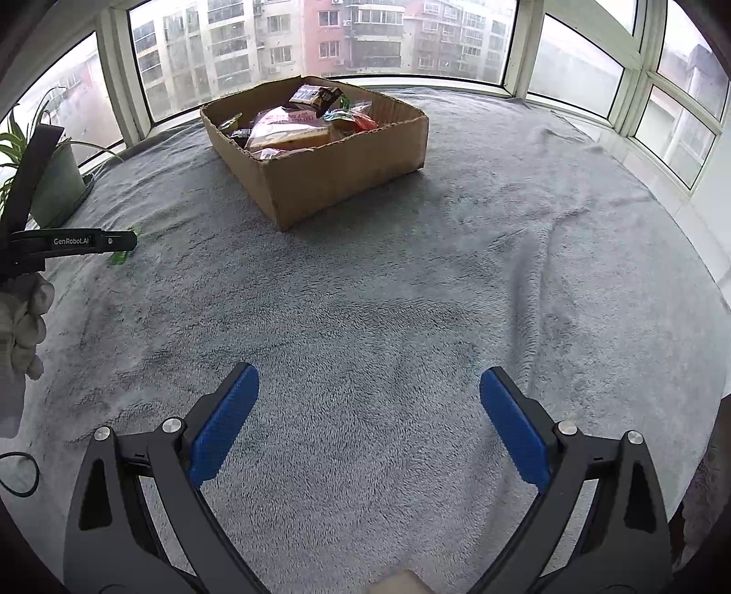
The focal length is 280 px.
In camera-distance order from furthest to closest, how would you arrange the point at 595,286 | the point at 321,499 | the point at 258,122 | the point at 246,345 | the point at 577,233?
1. the point at 258,122
2. the point at 577,233
3. the point at 595,286
4. the point at 246,345
5. the point at 321,499

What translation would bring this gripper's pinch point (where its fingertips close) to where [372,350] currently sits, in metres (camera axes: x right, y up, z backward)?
(0.002, 0.002, -0.028)

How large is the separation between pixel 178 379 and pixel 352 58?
1.980 feet

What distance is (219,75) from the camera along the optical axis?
0.364 meters

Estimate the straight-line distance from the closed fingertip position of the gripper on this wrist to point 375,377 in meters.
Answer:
0.022

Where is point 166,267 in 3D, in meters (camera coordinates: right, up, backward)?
(-0.166, 0.018, -0.189)

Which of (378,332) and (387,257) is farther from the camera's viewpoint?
(387,257)

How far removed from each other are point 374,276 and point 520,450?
0.140 metres

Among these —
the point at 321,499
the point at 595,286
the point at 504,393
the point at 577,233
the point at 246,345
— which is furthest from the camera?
the point at 577,233

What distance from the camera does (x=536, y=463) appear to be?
58 mm

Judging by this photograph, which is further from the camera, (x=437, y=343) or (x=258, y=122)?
(x=258, y=122)

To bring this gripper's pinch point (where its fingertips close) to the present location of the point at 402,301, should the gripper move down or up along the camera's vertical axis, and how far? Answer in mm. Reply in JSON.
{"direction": "up", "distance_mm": 29}

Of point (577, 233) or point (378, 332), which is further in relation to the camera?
point (577, 233)

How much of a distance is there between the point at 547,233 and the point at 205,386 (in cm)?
29.3

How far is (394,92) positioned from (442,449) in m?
0.581

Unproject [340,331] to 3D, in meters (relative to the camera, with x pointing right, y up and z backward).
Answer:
(-0.016, -0.025, -0.164)

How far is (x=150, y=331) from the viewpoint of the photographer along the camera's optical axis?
0.155 m

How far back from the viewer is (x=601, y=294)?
18.3cm

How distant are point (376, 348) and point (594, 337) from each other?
16.7 cm

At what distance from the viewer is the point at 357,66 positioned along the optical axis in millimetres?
445

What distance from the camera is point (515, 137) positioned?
1.193ft

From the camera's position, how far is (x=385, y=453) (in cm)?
12.3

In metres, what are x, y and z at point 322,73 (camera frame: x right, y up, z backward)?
(-0.089, 0.433, -0.439)

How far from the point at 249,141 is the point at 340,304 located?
189mm

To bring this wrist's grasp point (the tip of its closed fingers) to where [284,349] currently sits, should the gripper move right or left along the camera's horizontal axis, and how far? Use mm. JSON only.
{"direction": "left", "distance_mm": 49}

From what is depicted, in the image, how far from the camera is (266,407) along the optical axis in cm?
13.5

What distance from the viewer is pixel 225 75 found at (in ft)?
1.212
